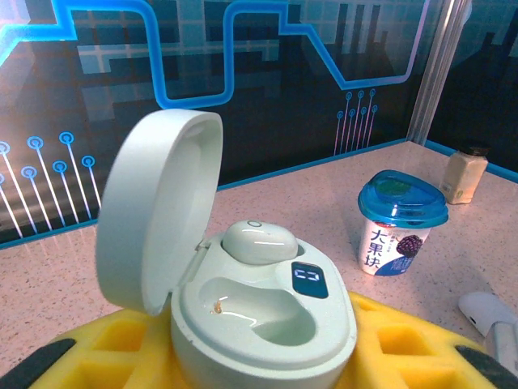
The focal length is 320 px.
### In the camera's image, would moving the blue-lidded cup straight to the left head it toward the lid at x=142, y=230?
yes

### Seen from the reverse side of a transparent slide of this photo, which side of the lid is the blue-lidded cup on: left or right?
left

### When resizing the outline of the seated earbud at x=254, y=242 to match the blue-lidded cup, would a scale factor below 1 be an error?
yes

